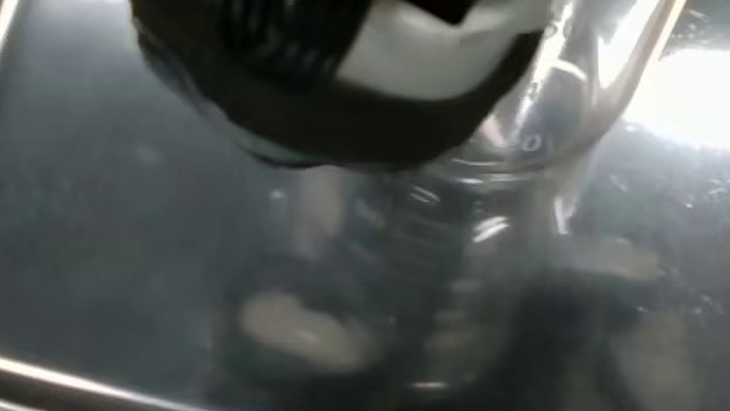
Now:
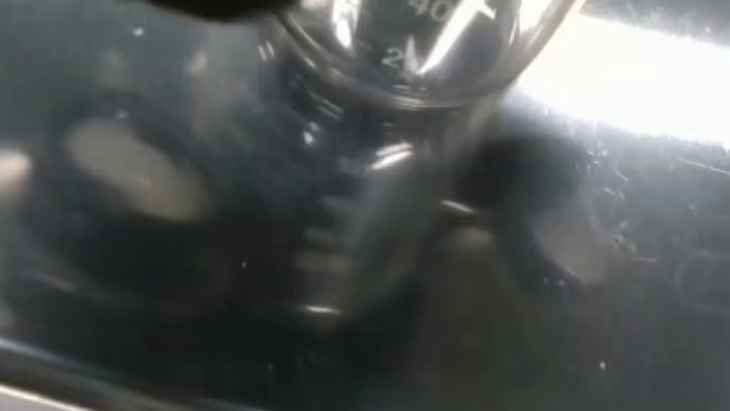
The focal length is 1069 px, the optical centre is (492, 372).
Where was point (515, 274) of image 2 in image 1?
[651, 307]
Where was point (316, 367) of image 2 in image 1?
out of view
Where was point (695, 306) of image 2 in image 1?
out of view
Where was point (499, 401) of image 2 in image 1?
out of view
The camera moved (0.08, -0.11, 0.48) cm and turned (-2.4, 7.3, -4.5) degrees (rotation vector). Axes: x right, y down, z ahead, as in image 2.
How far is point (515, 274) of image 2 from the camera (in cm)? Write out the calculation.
Same point in image 1: (651, 307)
Lens distortion: small
Without the rotation = (651, 307) rotated by (2.4, -7.3, 4.5) degrees = (520, 270)
Parallax in x = 520 - 515 = 5 px, too small to triangulate
Depth ~ 16.0 cm
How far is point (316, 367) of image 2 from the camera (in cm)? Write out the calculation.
Same point in image 1: out of view, so can't triangulate
Depth ~ 14.5 cm
